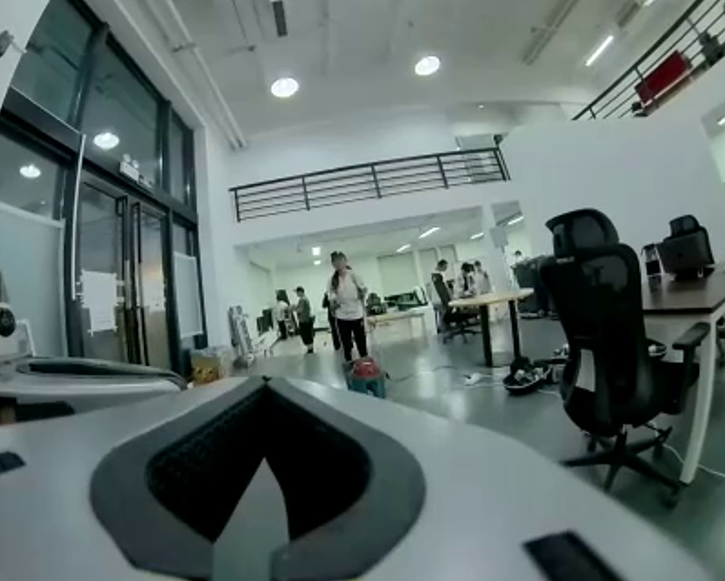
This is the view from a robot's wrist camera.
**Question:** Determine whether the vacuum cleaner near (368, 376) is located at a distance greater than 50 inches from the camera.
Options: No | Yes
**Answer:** Yes

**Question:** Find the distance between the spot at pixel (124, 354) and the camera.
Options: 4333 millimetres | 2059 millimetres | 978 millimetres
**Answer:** 2059 millimetres

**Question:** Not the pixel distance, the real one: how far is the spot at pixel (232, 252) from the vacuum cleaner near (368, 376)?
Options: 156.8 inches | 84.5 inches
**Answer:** 156.8 inches

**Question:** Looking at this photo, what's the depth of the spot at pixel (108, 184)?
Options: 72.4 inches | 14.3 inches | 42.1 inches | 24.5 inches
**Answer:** 72.4 inches

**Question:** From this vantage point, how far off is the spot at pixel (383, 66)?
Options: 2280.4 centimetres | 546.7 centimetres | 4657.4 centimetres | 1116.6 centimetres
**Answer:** 546.7 centimetres

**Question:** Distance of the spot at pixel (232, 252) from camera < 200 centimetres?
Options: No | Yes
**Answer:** No

